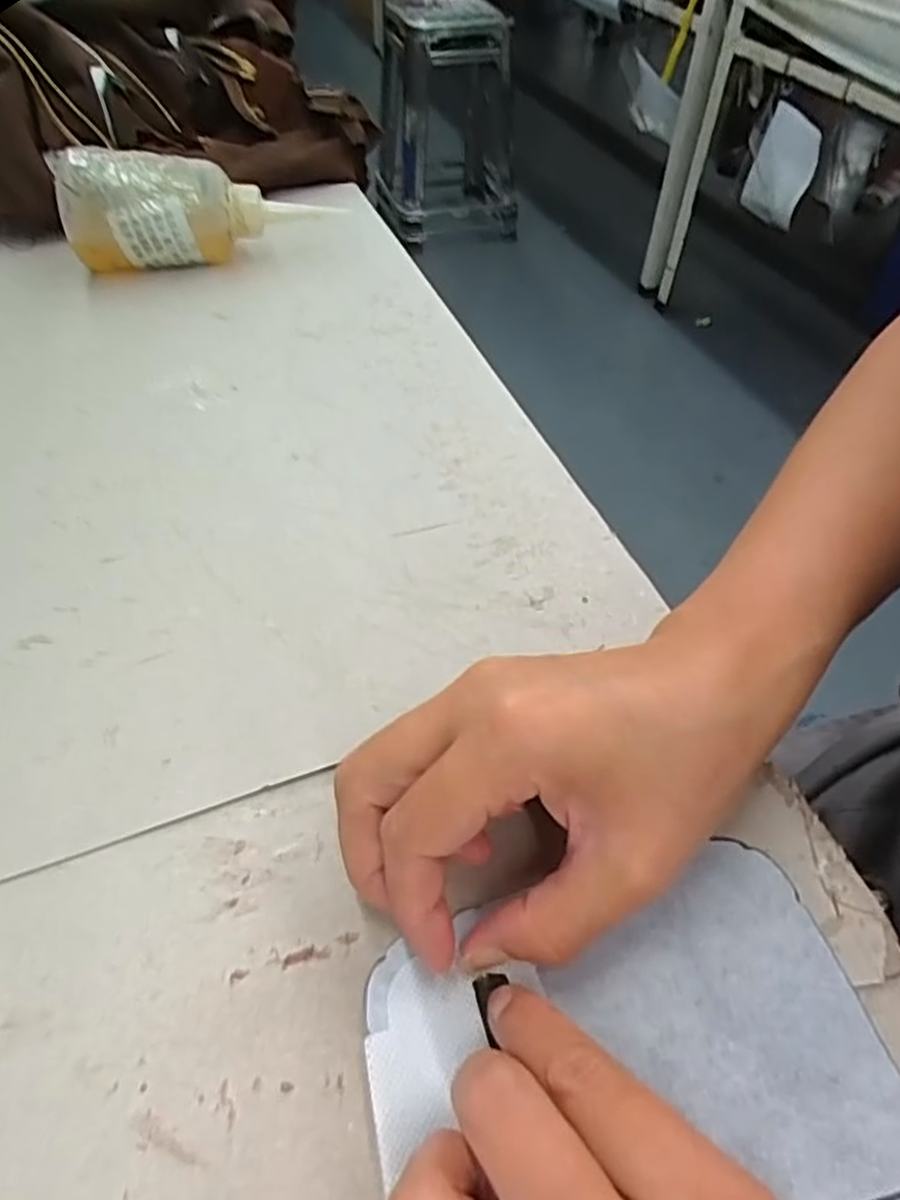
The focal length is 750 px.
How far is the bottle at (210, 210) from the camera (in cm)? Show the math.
Edge pixels: (65, 234), (341, 211)
True size ≈ 17.3 cm
Size in pixels = √((341 − 65)² + (234 − 211)²) = 277 px
Distance = focal length × true size / size in pixels = 750 × 17.3 / 277 = 46.8 cm
